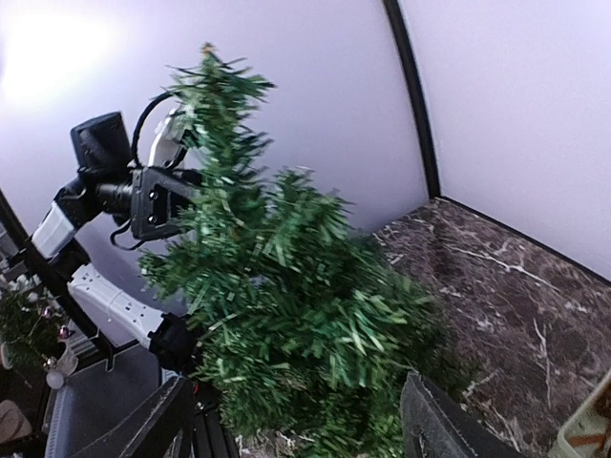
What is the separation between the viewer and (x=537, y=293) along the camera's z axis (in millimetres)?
480

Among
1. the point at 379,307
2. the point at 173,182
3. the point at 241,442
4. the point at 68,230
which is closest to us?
the point at 379,307

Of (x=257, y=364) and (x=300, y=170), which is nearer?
(x=257, y=364)

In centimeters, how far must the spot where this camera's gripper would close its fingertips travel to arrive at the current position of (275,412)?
9.8

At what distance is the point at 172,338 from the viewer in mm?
523

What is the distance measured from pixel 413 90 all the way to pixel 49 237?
86.4 centimetres

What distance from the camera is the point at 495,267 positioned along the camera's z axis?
22.65 inches

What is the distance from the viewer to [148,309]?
0.541 m

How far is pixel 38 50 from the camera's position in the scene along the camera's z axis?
442mm

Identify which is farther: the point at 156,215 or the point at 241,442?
the point at 241,442

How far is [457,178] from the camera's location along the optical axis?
0.800m

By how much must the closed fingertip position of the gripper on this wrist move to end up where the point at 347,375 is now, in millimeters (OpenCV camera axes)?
(27, 25, 66)

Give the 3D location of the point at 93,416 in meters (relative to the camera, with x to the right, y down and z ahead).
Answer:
(-0.463, 0.425, 0.559)

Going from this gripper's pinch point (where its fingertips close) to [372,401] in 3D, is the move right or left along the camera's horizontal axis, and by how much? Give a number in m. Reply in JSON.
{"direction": "right", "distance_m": 0.045}

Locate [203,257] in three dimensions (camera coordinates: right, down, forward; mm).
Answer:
(-49, 15, 169)

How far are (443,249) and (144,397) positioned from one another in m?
0.728

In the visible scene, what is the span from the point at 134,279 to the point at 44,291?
0.979ft

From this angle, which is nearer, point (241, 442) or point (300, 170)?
point (241, 442)

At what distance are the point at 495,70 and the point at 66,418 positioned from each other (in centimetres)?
123.6

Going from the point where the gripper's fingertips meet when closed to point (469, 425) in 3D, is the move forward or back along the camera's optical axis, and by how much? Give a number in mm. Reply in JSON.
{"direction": "back", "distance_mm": 32}

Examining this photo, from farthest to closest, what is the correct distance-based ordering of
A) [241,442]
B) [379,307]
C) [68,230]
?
[241,442] → [68,230] → [379,307]

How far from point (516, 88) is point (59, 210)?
798 millimetres

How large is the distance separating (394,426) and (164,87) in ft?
2.167

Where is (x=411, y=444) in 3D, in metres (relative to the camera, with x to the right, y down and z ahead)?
(0.035, 0.064, 0.080)

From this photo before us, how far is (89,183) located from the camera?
34.0cm

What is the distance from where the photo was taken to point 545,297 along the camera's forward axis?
467 millimetres

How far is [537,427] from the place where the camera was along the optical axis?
303mm
